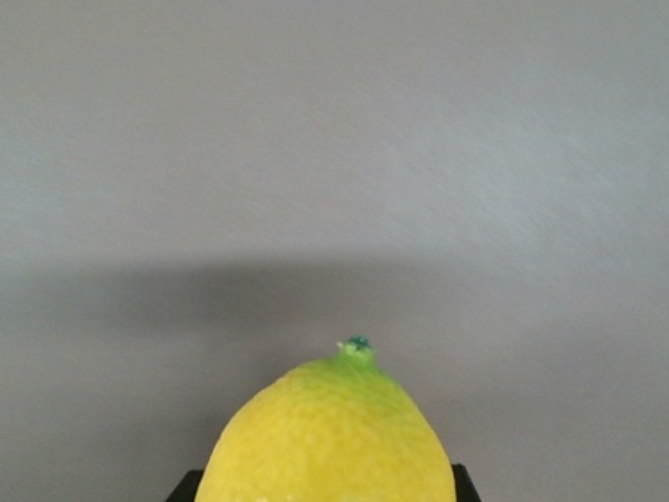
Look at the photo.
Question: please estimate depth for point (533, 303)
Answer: Relative to the camera, point (533, 303) sits at a depth of 23.2 centimetres.

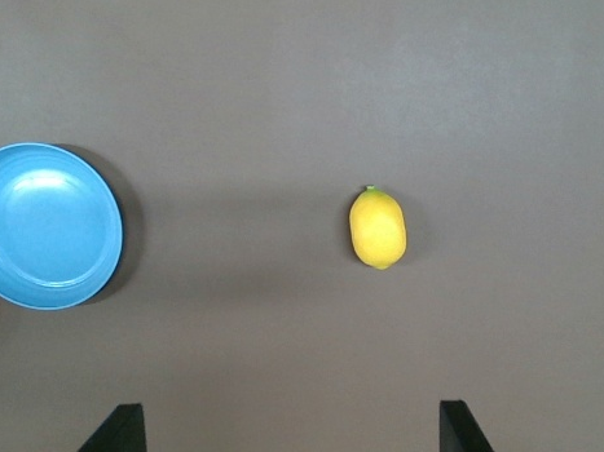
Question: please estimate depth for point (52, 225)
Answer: Relative to the camera, point (52, 225) sits at a depth of 60.5 centimetres.

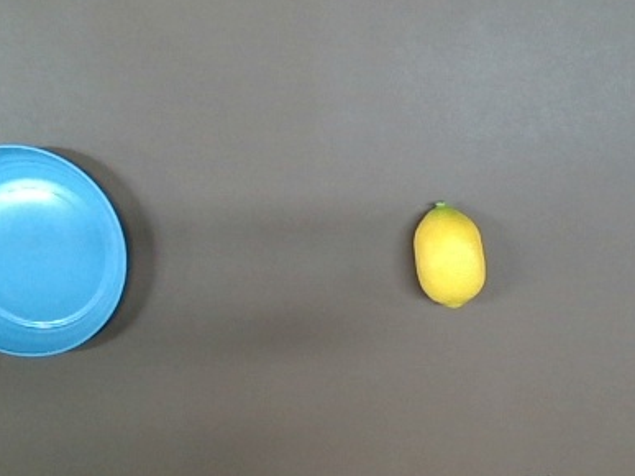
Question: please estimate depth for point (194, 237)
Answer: Relative to the camera, point (194, 237) sits at a depth of 60.9 centimetres.

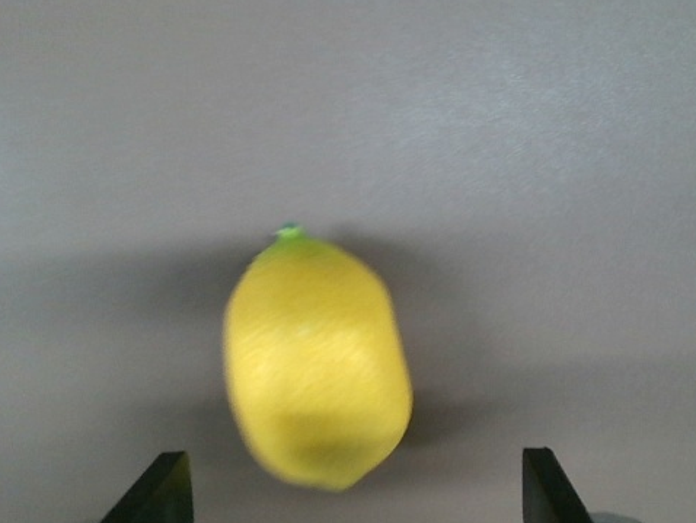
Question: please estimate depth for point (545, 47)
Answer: Relative to the camera, point (545, 47) sits at a depth of 20.4 centimetres.

